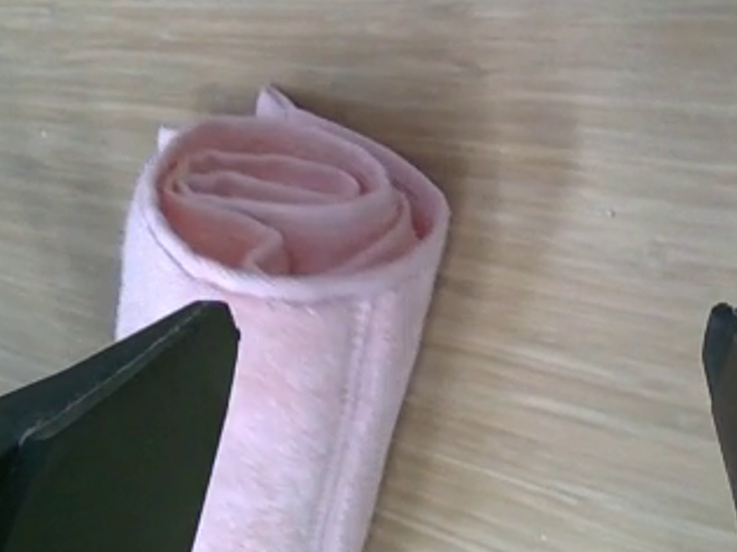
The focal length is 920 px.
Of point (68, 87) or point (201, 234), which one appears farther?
point (68, 87)

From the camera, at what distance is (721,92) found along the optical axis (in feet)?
0.660

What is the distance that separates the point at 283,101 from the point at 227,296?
0.286 feet

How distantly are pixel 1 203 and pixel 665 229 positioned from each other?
0.330 metres

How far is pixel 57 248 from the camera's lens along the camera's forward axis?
1.405 ft

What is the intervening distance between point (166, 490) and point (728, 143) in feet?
0.489

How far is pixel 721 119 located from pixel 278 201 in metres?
0.116

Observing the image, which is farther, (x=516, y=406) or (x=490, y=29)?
(x=516, y=406)

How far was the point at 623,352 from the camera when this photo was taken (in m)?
0.250

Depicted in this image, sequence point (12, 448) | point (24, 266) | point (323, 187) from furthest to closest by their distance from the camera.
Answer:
point (24, 266) → point (323, 187) → point (12, 448)

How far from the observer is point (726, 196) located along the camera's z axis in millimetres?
211

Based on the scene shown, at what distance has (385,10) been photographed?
10.07 inches

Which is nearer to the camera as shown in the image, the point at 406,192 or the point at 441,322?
the point at 406,192

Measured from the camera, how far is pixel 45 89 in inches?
15.13

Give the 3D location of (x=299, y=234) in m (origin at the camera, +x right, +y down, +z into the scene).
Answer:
(-0.017, -0.011, 0.238)

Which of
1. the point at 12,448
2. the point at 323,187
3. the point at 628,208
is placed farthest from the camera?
the point at 323,187

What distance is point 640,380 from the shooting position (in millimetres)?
250

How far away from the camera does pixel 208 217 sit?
237mm

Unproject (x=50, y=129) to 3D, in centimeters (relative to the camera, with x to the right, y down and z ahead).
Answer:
(-13.1, -6.2, 39.4)

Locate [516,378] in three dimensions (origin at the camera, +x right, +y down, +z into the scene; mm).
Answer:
(46, 31, 279)

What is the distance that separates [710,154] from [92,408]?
161 mm

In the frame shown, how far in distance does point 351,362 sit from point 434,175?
0.206 ft

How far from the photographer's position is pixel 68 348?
46.0cm
